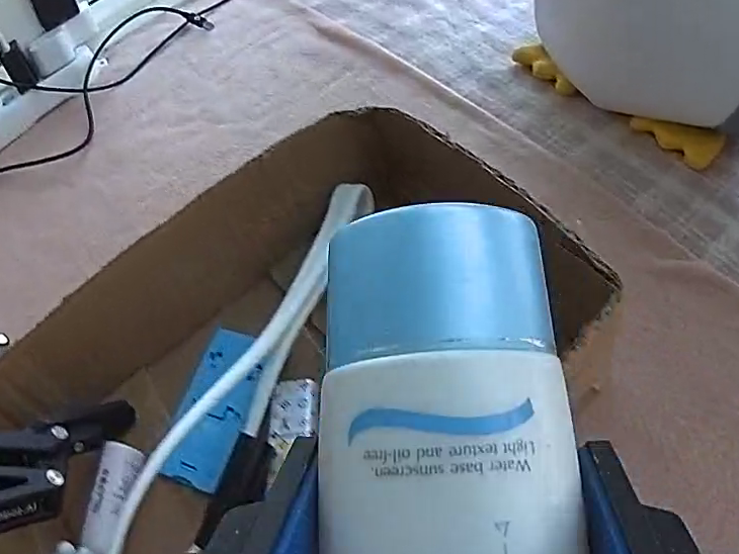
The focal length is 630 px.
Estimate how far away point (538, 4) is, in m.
0.360
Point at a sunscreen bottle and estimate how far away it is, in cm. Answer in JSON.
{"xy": [449, 487], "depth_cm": 9.2}
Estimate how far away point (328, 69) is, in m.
0.416
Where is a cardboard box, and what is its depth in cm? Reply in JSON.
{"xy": [130, 338], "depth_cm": 27.6}
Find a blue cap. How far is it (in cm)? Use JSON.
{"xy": [422, 278], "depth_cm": 10.5}
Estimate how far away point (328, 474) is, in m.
0.102
